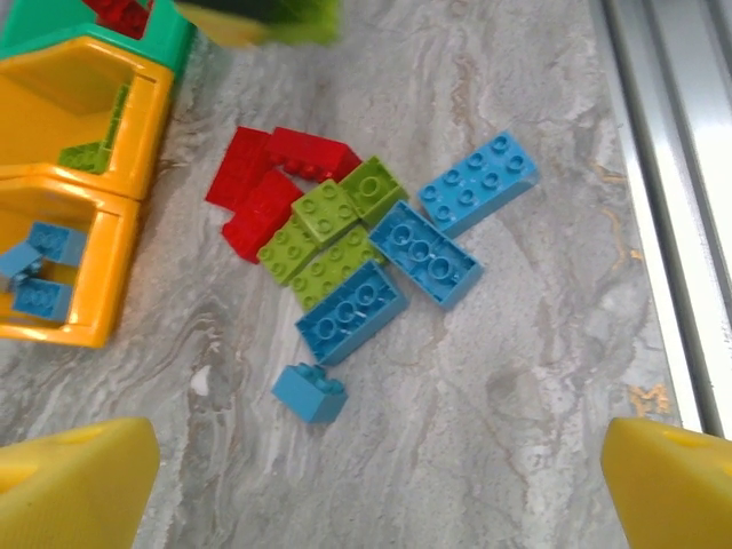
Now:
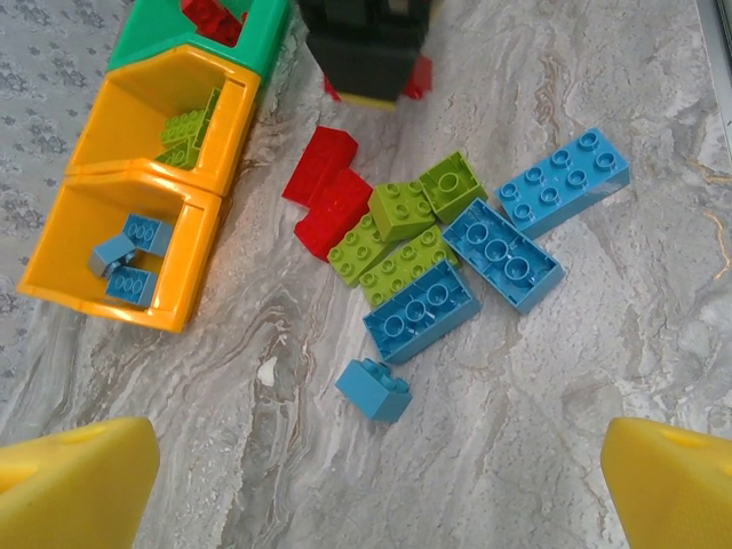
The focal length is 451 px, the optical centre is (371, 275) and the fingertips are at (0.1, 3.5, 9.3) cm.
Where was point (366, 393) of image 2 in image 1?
[302, 397]
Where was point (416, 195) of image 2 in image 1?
[342, 197]
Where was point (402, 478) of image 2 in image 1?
[342, 476]
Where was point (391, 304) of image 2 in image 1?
[323, 307]
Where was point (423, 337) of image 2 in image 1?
[355, 337]
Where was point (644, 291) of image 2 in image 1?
[554, 283]
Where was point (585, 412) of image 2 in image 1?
[506, 398]
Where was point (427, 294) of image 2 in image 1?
[356, 294]
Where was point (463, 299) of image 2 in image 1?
[391, 296]
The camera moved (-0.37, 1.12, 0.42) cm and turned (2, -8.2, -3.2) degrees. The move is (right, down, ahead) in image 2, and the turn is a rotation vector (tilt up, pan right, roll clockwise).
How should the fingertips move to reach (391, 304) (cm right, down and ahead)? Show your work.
Same point in image 1: (323, 307)
Lens distortion: small
Corrected for the turn = (323, 307) rotated by (-2, 8.2, 3.2) degrees = (386, 322)
Disparity in y = 322 - 304 = 18 px
Pixels from centre = 322 - 275 = 47 px
Depth = (focal length * move down - pixels from centre * move ahead) / disparity = (451 * 1.12 - 47 * 0.42) / 18 = (505.12 - 19.74) / 18 = 485.38 / 18 = 27.0 cm
Right of the camera = (x - centre x) * depth / focal length = (391 - 371) * 27.0 / 451 = 1.2 cm
Down from the camera = (y - centre y) * depth / focal length = (304 - 275) * 27.0 / 451 = 1.7 cm
From the fingertips = (right, down, depth) - fingertips = (1.2, 1.7, 27.0) - (0.1, 3.5, 9.3) = (1.1, -1.8, 17.7) cm
Would closing now pinch that exact spot? no
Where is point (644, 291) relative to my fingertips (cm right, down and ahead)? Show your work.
Same point in image 1: (554, 283)
Lens distortion: small
Corrected for the turn = (554, 283) rotated by (-2, 8.2, 3.2) degrees = (633, 313)
Disparity in y = 313 - 291 = 22 px
Pixels from centre = 313 - 275 = 38 px
Depth = (focal length * move down - pixels from centre * move ahead) / disparity = (451 * 1.12 - 38 * 0.42) / 22 = (505.12 - 15.96) / 22 = 489.16 / 22 = 22.2 cm
Right of the camera ≈ 13.6 cm
Down from the camera ≈ 0.8 cm
From the fingertips = (right, down, depth) - fingertips = (13.6, 0.8, 22.2) - (0.1, 3.5, 9.3) = (13.5, -2.7, 12.9) cm
Would closing now pinch that exact spot? no
